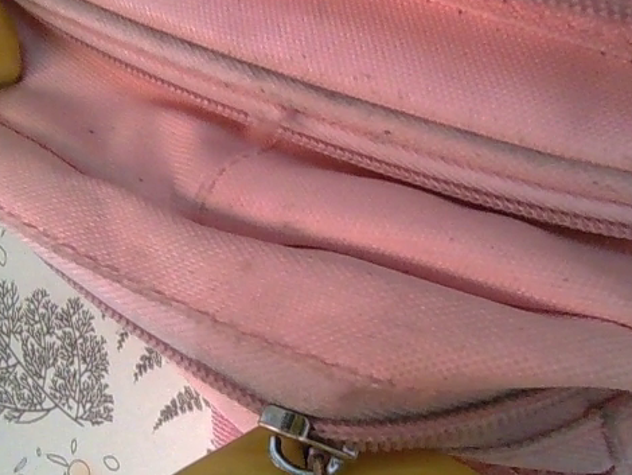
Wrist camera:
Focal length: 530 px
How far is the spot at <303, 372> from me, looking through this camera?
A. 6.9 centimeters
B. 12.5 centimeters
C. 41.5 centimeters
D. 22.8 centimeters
A.

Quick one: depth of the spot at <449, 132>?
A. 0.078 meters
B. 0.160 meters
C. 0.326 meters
A.

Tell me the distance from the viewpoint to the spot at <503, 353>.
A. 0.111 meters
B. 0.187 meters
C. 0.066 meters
C.

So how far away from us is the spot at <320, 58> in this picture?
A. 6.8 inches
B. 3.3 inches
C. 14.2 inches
B.

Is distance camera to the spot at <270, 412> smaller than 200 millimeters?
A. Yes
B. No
A.

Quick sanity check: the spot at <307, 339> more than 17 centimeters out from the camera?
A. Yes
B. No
B.

